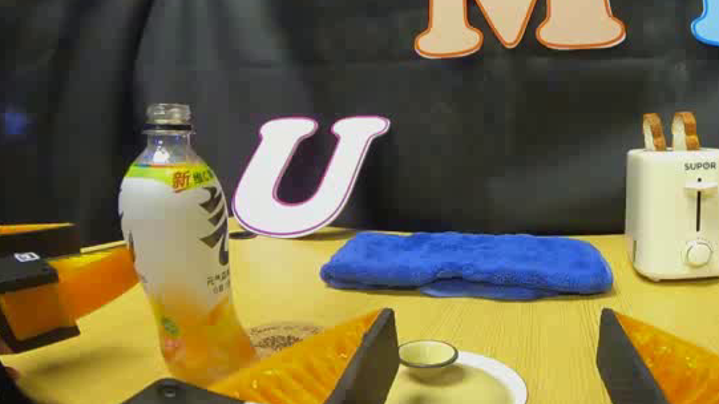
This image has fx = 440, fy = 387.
> How far into the scene is the spot at pixel (226, 121), counting from the camera in inches? Digits only.
39.0
> Find the depth of the spot at pixel (553, 346). In inches, please. Digits only.
12.4
> I need to know which of the spot at pixel (507, 128) and the spot at pixel (550, 388) is farther from the camera.
spot at pixel (507, 128)
> So how far is the spot at pixel (568, 105) from the spot at pixel (226, 121) in inches? Digits only.
30.4
> The spot at pixel (568, 105): less than 50 in from camera?
Yes.
